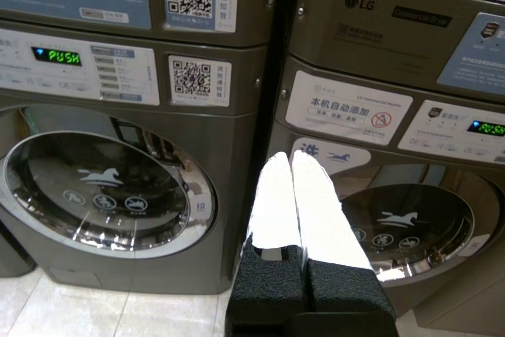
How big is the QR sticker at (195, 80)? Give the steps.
Actual size ≈ 10.0 cm
Endpoints: (170, 79), (230, 82)
Apparent size = sqrt((230 - 170)^2 + (82 - 79)^2) = 60 px
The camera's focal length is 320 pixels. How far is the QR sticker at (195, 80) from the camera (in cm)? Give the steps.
Depth = focal length * actual size / apparent size = 320 * 10.0 / 60 = 53.3 cm
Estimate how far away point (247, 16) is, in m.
0.46
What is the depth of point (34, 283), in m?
1.16
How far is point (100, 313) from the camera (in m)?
1.13
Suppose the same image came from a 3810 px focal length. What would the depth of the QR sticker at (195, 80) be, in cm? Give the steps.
Depth = focal length * actual size / apparent size = 3810 * 10.0 / 60 = 635.0 cm
